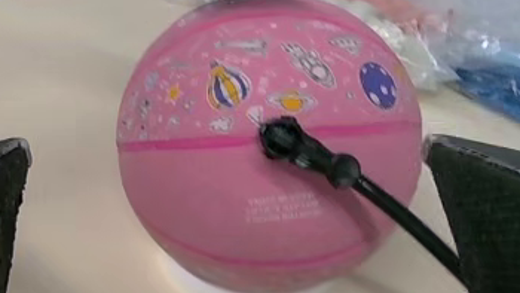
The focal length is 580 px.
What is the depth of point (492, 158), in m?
0.083
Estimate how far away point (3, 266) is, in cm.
8.7
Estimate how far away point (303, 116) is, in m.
0.269
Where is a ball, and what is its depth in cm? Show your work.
Location: (251, 223)
Edges: (163, 34), (376, 248)
Span in the image = sqrt((376 - 163)**2 + (248 - 34)**2) = 302 px
Real span ~ 15.7 cm
Distance = focal length * real span / span in the image = 580 * 15.7 / 302 = 30.2 cm
